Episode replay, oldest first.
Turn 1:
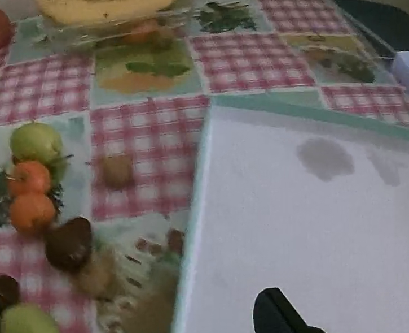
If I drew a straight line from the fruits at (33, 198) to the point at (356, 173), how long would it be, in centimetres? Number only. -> 28.3
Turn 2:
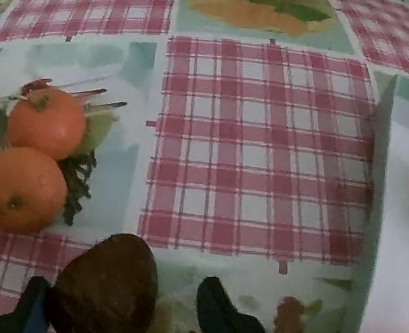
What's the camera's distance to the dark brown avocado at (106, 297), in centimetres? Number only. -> 9.9
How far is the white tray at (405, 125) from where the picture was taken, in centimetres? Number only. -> 17.5
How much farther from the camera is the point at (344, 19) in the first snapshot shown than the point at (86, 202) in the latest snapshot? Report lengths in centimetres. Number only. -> 33.6
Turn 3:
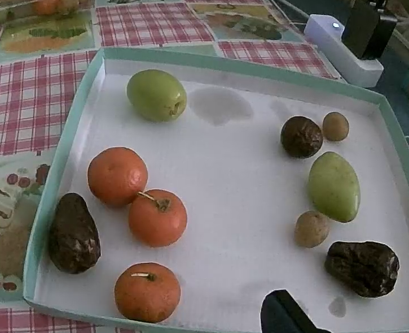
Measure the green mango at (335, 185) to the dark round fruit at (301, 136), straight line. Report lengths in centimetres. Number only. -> 5.0
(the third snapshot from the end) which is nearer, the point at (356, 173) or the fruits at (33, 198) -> fruits at (33, 198)
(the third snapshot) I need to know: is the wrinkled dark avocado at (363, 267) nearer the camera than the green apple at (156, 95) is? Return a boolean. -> true
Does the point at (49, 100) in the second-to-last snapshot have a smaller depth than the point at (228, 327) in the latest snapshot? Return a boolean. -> true
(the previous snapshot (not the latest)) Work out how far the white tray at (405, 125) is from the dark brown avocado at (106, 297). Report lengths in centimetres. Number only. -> 17.8
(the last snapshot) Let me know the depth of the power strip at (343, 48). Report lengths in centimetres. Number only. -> 38.1
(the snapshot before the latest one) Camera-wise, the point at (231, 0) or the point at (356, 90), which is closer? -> point at (356, 90)
